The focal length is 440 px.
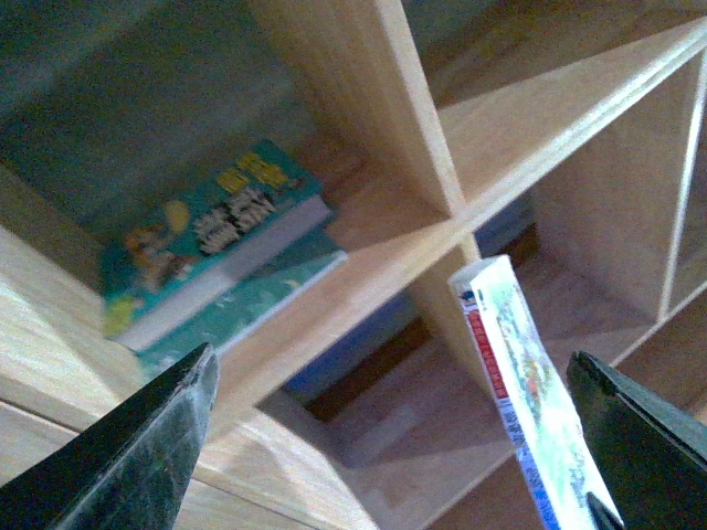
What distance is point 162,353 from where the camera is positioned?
426 mm

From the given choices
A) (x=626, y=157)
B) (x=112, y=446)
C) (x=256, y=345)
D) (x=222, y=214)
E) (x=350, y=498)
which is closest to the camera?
(x=112, y=446)

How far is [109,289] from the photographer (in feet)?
1.525

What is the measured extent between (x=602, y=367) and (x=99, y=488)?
9.4cm

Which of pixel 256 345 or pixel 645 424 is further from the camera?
pixel 256 345

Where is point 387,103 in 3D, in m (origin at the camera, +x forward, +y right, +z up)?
(0.340, 0.027, 0.130)

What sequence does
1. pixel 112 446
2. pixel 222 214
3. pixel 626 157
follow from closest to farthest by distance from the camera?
pixel 112 446 < pixel 222 214 < pixel 626 157

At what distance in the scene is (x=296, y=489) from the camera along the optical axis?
0.582 metres

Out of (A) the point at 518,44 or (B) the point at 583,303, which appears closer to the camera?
(A) the point at 518,44

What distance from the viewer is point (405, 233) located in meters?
0.406

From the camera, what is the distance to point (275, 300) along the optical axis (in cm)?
41.1

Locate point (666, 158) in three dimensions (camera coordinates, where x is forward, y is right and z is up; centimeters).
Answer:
(56.5, 40.6, 14.6)

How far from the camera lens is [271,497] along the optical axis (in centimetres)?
50.0

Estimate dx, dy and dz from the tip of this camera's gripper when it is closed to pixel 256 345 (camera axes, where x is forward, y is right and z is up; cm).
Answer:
(29.1, -9.4, -4.5)

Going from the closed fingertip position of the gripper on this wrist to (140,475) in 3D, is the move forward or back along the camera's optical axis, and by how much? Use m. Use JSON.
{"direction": "back", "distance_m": 0.030}

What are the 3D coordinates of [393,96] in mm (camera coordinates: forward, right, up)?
(321, 30, 127)

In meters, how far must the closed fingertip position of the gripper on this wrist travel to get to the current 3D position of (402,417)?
0.901

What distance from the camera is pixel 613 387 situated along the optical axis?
8.6 centimetres

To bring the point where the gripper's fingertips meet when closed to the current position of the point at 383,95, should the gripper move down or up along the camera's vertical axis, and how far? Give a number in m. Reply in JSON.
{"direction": "up", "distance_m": 0.155}

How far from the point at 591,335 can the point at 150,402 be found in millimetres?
924

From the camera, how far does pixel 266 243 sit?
435mm

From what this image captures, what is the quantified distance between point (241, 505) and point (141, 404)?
1.513 ft

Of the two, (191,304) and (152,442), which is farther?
(191,304)

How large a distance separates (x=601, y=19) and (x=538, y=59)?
0.086 meters

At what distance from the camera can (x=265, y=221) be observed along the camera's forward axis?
42.5 centimetres

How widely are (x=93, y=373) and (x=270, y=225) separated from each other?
0.642 ft

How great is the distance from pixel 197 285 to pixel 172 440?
364mm
